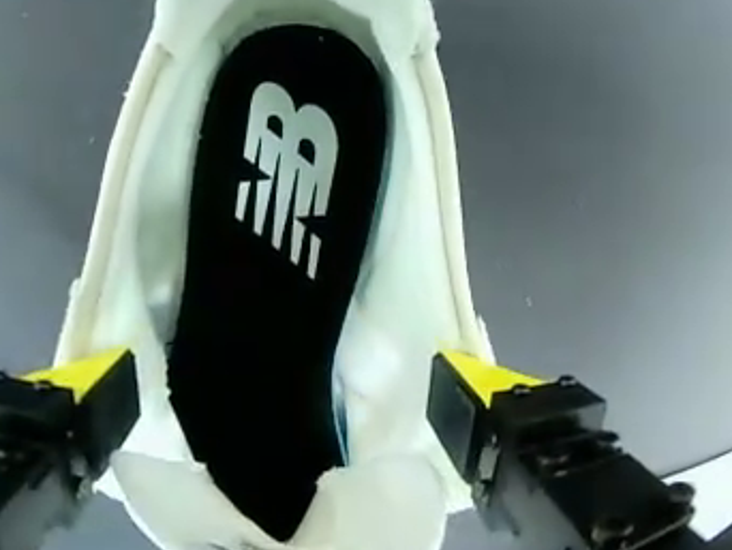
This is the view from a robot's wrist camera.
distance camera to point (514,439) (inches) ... 2.9
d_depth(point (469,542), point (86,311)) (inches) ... 7.3
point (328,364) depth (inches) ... 5.9
